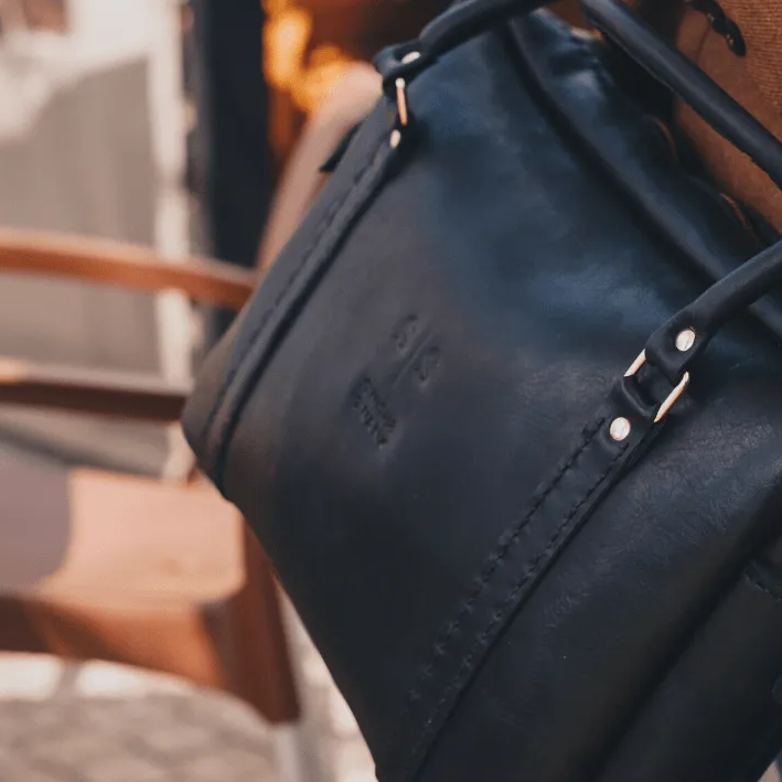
Give me the range from the camera to the metal buckle at (x=668, y=397). -> 0.790 m
how far is the metal buckle at (x=668, y=397) from the black leather bag at (x=567, y=446) in real life -> 0.056 m
Is the metal buckle at (x=668, y=397)'s width bigger than 0.05 m? -> no
